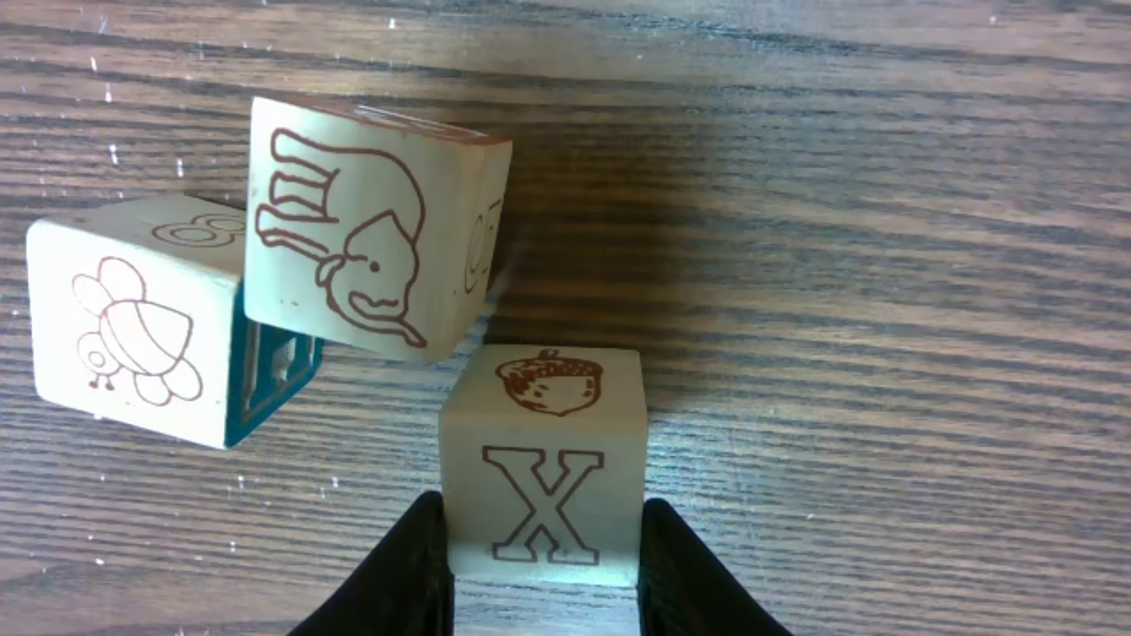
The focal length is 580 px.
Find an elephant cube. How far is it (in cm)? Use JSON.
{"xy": [375, 230], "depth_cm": 7.4}
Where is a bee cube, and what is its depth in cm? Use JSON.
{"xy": [135, 327], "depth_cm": 8.2}
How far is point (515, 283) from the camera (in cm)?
10.6
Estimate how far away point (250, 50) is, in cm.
9.7
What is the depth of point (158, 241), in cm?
8.2
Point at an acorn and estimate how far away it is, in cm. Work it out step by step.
Position in the image: (552, 384)
Endpoints: (496, 373), (599, 390)
Size in the image = √((599 − 496)² + (390 − 373)²) = 104 px
Actual size ≈ 1.8 cm
Depth = focal length × actual size / size in the image = 580 × 1.8 / 104 = 10.0 cm
